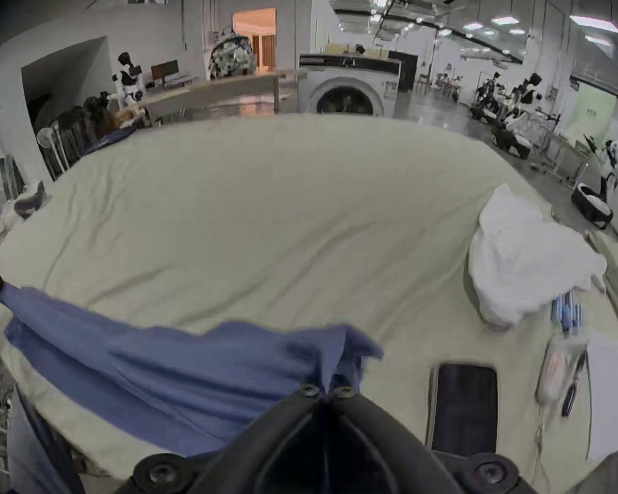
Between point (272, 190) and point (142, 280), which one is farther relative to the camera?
point (272, 190)

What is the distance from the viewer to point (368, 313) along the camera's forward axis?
0.821 ft

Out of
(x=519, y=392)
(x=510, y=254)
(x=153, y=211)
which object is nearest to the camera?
(x=519, y=392)

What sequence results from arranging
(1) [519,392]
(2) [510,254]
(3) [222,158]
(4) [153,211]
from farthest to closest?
(3) [222,158]
(4) [153,211]
(2) [510,254]
(1) [519,392]

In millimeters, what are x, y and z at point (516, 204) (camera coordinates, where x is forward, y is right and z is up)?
(399, 470, 114)

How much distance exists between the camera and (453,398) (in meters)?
0.165

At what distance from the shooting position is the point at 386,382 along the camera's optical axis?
195mm

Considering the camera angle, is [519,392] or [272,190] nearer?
[519,392]

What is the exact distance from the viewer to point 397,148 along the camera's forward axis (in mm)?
591

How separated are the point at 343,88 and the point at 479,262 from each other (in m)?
1.357

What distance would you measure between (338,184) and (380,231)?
14.4 centimetres

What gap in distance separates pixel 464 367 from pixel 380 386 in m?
0.091

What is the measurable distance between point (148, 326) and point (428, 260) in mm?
384

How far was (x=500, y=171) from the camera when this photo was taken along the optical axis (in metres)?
0.562

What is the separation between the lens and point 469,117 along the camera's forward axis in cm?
464.9

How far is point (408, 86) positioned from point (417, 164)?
7.669 meters

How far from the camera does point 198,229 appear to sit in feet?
1.190

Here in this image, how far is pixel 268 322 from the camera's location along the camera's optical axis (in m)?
0.249

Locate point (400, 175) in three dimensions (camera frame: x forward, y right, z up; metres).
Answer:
(0.471, 0.194, 0.157)

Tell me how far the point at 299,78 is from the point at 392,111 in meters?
0.590

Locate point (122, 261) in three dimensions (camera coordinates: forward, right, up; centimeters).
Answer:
(32.1, -31.6, -1.4)

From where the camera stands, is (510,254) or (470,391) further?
(510,254)

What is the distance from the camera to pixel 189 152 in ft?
1.992
